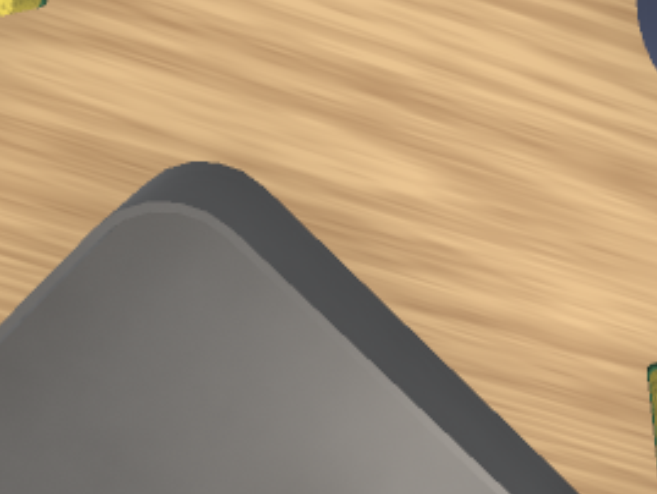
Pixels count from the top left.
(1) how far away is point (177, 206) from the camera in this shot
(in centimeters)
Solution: The range from the camera to point (177, 206) is 35.7 cm.
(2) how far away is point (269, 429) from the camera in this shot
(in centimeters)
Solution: The range from the camera to point (269, 429) is 43.4 cm.
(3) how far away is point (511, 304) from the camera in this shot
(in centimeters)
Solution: The range from the camera to point (511, 304) is 41.8 cm.
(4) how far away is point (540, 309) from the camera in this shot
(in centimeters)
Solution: The range from the camera to point (540, 309) is 41.7 cm.
